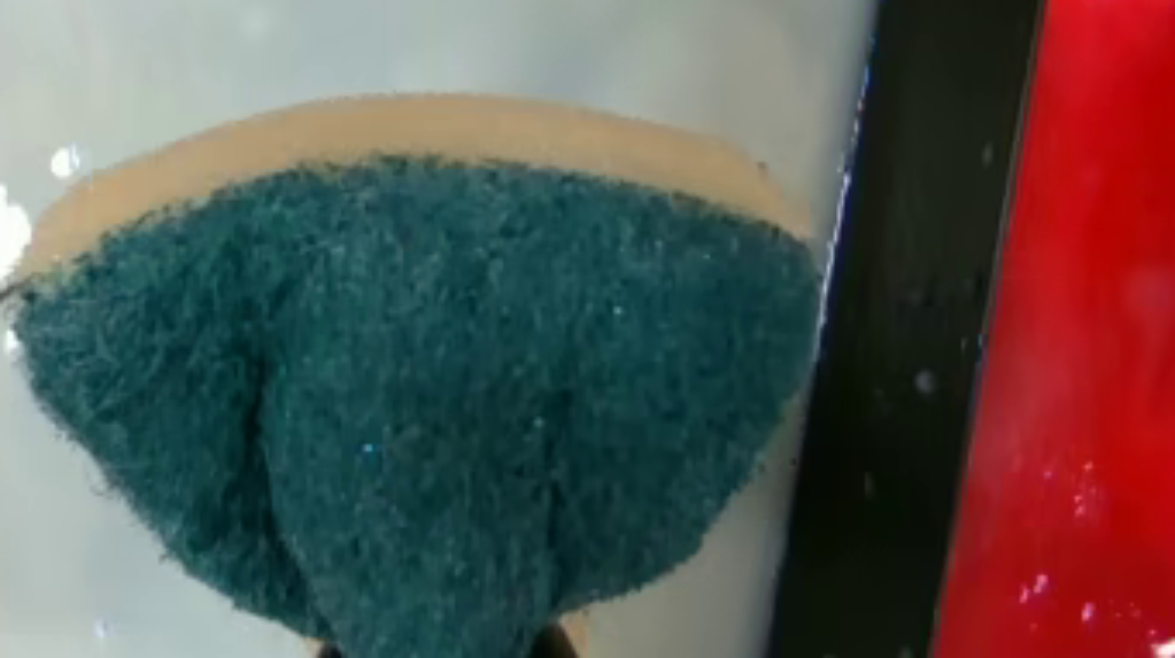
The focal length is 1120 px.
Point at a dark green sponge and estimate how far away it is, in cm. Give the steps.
Location: (418, 373)
Opposite edges: (213, 583), (571, 173)
Size in the image = √((571 − 213)² + (583 − 173)²) = 544 px
True size ≈ 3.9 cm
Distance = focal length × true size ÷ size in the image = 1120 × 3.9 ÷ 544 = 8.0 cm
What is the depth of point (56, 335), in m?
0.076
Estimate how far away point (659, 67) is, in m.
0.190
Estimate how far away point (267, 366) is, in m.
0.079
